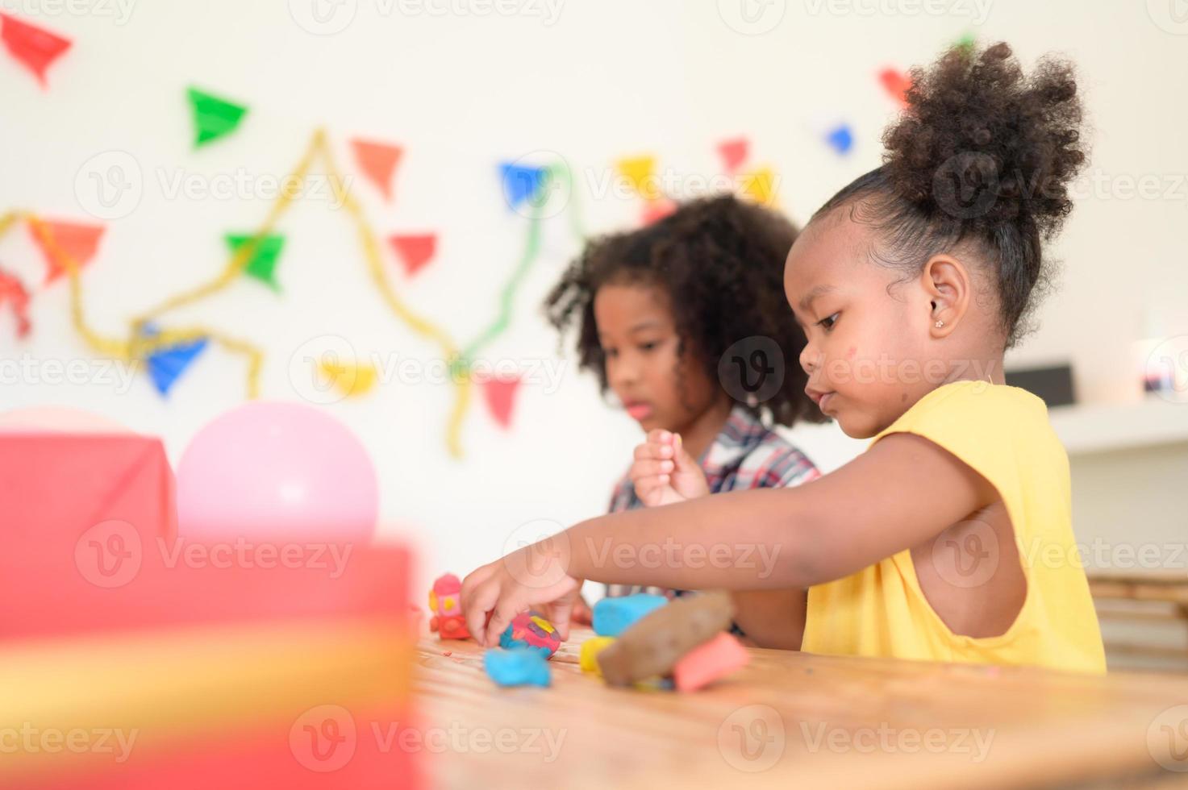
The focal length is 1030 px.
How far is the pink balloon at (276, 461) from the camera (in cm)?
125.1
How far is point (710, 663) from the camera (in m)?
0.470
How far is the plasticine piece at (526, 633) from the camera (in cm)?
77.1
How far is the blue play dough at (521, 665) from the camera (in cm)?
53.4
